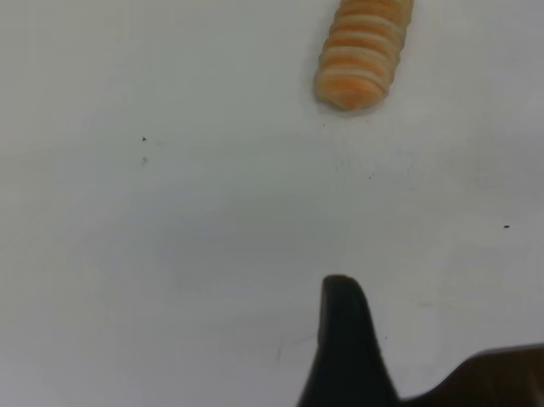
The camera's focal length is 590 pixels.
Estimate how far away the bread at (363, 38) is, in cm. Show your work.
Physical size ≈ 6.5 cm
Edge pixels: (330, 27), (401, 51)
Size in pixels = sqrt((401 - 330)^2 + (51 - 27)^2) = 75 px
Distance = focal length * physical size / size in pixels = 590 * 6.5 / 75 = 51.1 cm
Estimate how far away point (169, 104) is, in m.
0.521
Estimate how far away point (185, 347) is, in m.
0.414
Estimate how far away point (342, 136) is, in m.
0.493
